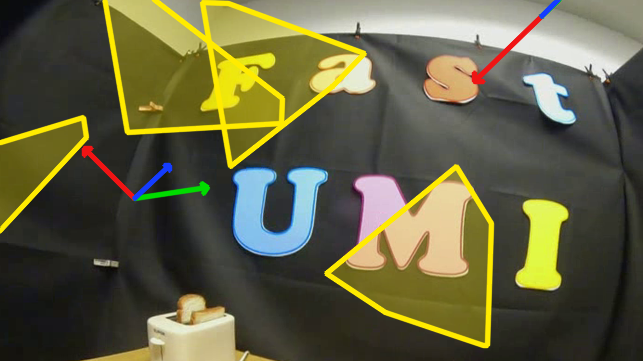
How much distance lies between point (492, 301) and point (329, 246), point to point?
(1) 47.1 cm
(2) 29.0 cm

(1) 47.1 cm

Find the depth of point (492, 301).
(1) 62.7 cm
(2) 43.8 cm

(1) 62.7 cm

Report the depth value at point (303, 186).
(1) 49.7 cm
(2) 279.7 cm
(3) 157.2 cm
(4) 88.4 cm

(4) 88.4 cm

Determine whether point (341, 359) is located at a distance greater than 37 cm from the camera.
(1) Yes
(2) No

(1) Yes

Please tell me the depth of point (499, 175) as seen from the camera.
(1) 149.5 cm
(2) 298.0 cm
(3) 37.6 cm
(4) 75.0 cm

(4) 75.0 cm

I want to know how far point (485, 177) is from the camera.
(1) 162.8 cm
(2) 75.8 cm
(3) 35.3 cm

(2) 75.8 cm

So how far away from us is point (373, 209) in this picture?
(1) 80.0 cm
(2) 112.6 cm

(1) 80.0 cm

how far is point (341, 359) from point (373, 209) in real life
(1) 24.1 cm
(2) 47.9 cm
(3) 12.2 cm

(2) 47.9 cm

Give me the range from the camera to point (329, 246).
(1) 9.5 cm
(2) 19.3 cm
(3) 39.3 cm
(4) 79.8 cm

(4) 79.8 cm

